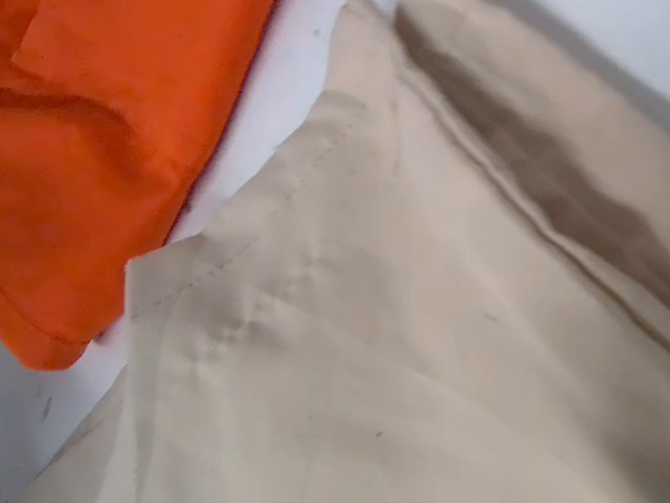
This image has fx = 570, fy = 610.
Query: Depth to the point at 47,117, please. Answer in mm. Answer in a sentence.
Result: Along the camera's viewing axis, the point at 47,117 is 291 millimeters out.
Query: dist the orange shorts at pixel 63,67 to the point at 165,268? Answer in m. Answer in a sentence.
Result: Measured in 3D, the distance from the orange shorts at pixel 63,67 to the point at 165,268 is 0.128 meters.
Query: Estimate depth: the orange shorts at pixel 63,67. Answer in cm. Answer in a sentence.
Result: The distance from the camera to the orange shorts at pixel 63,67 is 31.5 centimeters.
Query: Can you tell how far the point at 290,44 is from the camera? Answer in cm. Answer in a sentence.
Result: The distance from the camera to the point at 290,44 is 24.6 centimeters.
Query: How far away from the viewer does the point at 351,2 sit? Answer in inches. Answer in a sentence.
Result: Along the camera's viewing axis, the point at 351,2 is 8.3 inches out.
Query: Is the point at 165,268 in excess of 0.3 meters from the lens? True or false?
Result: False.
